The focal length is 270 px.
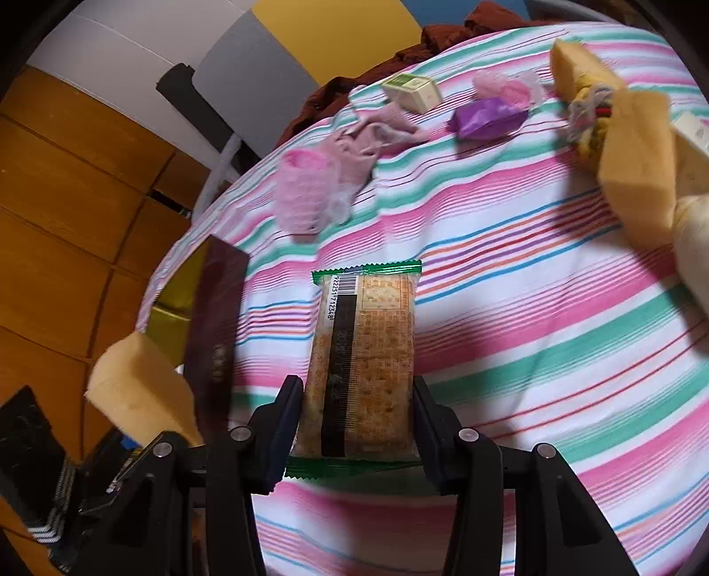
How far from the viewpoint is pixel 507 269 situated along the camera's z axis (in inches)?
4.95

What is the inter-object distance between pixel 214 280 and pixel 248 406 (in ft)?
0.405

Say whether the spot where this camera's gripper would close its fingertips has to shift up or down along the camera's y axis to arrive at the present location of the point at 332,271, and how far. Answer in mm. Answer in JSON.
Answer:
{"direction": "up", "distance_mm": 56}

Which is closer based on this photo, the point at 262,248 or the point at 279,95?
the point at 262,248

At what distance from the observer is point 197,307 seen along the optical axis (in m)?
0.214

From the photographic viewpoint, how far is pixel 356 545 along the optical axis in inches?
4.44

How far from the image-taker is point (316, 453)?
0.096m

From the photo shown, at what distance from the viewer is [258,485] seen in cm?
6.0

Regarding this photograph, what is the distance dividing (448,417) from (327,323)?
0.066 m

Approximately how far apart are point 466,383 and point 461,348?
0.059 ft

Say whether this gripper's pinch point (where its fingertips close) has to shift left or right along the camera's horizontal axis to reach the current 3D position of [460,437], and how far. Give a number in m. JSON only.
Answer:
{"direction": "right", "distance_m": 0.032}

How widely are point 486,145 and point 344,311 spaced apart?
0.537 ft

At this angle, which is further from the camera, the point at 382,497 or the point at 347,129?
the point at 347,129

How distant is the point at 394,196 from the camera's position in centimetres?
18.4

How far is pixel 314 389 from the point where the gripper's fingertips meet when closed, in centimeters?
2.7

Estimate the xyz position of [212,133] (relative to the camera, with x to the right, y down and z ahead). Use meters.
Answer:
(-0.603, -0.758, 0.868)

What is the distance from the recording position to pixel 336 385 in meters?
0.108

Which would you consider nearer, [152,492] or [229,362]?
[152,492]

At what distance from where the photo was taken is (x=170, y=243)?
98.5 centimetres

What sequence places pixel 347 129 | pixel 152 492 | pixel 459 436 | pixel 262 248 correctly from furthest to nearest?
pixel 262 248
pixel 347 129
pixel 459 436
pixel 152 492

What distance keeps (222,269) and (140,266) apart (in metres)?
0.948

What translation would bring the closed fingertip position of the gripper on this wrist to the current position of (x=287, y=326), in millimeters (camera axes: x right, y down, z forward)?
(-53, -24, 81)

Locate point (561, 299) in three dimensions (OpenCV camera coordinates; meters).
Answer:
(0.101, -0.005, 0.105)

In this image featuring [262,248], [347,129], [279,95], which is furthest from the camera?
[279,95]

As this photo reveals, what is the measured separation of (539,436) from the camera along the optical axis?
89 millimetres

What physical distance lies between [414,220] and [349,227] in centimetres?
5.4

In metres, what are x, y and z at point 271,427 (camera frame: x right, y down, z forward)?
(-0.026, 0.038, 0.080)
